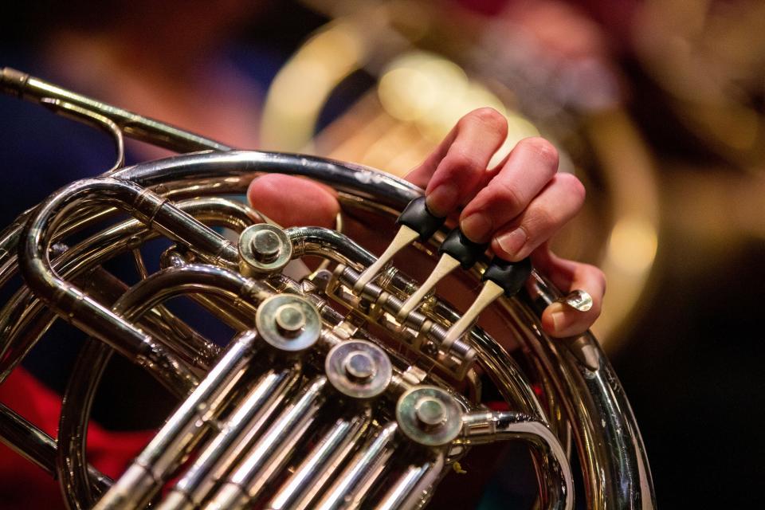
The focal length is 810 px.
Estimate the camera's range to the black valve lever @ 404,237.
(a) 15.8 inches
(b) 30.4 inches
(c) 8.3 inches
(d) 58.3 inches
(a)
